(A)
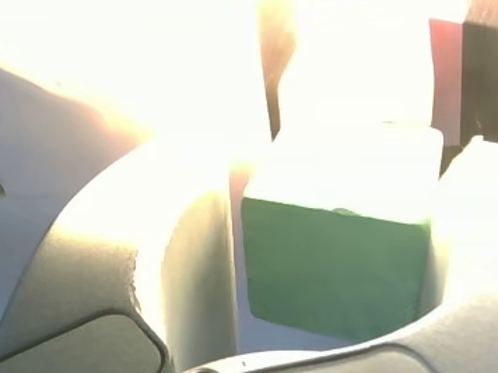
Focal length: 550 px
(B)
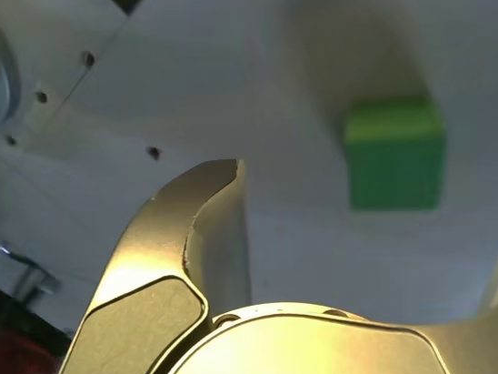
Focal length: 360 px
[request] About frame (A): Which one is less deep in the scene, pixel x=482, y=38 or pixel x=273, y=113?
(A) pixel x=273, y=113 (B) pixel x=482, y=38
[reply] (B)
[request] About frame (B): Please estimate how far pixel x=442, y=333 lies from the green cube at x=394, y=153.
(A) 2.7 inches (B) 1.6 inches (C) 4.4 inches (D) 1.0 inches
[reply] (C)
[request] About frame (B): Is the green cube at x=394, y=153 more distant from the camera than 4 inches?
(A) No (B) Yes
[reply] (B)
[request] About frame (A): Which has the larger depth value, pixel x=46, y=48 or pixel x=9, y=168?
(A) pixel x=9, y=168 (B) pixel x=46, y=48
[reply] (A)
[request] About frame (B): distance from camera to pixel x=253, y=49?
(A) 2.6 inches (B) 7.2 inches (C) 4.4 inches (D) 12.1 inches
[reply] (B)
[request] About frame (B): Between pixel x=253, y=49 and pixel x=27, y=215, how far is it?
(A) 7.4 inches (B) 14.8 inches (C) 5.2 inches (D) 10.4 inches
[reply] (D)
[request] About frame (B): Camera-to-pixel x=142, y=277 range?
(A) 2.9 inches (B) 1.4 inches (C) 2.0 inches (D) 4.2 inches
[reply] (A)
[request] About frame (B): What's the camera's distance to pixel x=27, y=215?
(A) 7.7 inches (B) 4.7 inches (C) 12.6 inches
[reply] (C)
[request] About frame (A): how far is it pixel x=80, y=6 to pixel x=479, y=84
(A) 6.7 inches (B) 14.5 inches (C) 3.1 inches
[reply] (A)
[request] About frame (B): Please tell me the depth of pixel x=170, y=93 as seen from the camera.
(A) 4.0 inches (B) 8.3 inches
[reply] (B)
